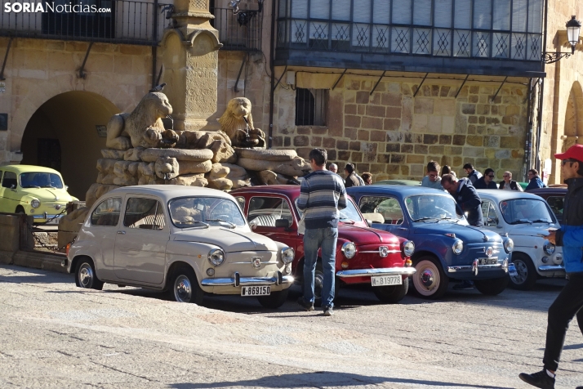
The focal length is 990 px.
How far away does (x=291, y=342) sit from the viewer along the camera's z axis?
341 inches

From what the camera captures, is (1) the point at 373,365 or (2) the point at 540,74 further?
(2) the point at 540,74

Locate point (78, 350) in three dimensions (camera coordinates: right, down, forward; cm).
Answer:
(-154, 113, 714)

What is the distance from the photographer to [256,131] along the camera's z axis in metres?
17.3

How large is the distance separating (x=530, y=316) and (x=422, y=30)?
16941 millimetres

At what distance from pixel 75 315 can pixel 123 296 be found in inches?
51.0

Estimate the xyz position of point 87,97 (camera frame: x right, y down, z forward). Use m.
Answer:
(-5.63, -2.67, 27.25)

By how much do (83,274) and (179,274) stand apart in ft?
6.16

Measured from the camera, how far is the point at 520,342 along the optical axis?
31.9ft

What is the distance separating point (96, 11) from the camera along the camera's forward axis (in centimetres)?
2648

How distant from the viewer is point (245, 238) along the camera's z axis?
1132 cm

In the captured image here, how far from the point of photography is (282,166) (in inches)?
656

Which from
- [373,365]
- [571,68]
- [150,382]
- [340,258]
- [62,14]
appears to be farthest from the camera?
[571,68]

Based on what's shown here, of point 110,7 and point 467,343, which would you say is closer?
point 467,343

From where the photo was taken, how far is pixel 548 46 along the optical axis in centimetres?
3003

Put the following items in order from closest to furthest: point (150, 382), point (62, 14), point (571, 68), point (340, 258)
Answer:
1. point (150, 382)
2. point (340, 258)
3. point (62, 14)
4. point (571, 68)

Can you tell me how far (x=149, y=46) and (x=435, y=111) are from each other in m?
8.56

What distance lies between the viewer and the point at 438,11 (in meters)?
27.7

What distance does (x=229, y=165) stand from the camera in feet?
54.1

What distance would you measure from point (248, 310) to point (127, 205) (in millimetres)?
2026

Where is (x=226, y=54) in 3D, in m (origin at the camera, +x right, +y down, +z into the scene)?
(-1.78, -3.84, 27.03)

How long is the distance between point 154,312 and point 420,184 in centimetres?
1166

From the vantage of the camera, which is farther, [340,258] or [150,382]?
[340,258]
